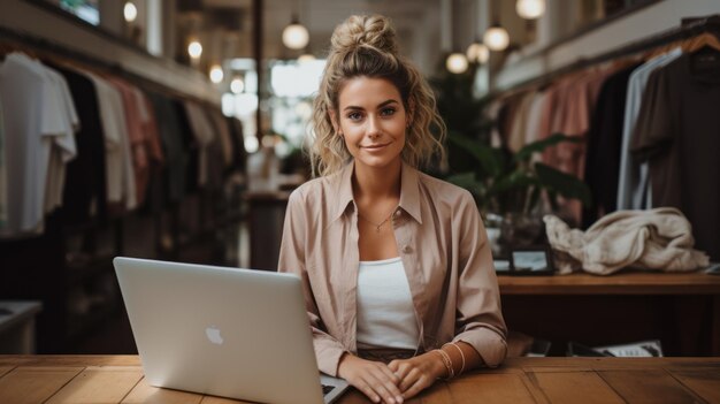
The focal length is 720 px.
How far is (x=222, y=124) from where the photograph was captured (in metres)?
7.74

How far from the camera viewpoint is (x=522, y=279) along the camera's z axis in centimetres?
231

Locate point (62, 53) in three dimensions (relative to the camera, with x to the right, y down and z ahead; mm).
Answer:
(-1759, -878, 4266)

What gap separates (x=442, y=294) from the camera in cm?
165

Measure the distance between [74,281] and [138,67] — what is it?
3.00 metres

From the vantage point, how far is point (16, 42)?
3.63 m

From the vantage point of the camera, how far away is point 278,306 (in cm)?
112

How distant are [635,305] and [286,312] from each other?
1.63 m

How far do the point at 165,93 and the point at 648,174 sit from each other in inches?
170

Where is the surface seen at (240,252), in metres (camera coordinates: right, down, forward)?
(-1.32, 0.56, 8.02)

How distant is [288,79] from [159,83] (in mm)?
9319

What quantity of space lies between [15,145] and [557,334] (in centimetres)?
251

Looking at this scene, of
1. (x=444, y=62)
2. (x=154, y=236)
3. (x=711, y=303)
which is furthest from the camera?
(x=444, y=62)

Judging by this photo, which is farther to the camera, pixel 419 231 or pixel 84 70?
pixel 84 70

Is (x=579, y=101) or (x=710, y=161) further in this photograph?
(x=579, y=101)

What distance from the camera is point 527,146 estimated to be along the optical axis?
2697 mm

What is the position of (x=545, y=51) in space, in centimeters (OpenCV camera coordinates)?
(173, -141, 673)

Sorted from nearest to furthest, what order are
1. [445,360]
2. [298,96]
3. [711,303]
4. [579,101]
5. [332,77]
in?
[445,360]
[332,77]
[711,303]
[579,101]
[298,96]

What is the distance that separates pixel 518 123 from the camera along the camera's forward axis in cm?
552

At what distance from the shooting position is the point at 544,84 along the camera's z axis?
5.44 meters

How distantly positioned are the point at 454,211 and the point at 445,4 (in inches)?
424

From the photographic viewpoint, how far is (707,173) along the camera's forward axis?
2898mm

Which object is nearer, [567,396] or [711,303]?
[567,396]
